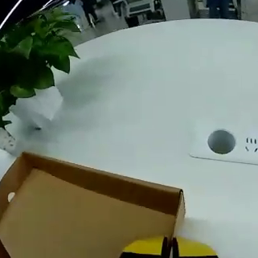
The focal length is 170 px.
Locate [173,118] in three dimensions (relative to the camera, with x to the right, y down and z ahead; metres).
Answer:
(0.074, -0.018, 0.281)

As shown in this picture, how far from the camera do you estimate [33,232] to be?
193 mm

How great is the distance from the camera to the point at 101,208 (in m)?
0.177

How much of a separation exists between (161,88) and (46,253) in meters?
0.350

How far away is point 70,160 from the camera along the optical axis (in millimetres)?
326

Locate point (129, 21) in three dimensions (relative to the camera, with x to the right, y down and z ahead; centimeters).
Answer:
(-11.9, -206.7, 279.2)

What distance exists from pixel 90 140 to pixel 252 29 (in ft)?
2.027

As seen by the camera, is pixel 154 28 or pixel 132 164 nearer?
pixel 132 164

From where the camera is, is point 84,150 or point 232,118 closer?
point 232,118

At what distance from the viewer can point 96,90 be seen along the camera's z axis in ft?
1.452

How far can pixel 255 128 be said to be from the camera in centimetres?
20.7

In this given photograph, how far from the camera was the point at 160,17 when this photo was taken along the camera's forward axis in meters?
2.452

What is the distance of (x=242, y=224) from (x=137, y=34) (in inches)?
27.26

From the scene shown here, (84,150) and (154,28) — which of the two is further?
(154,28)

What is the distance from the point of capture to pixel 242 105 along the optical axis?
24.1 cm

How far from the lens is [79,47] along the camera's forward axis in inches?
33.50

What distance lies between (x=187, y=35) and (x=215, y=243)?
55.7 centimetres
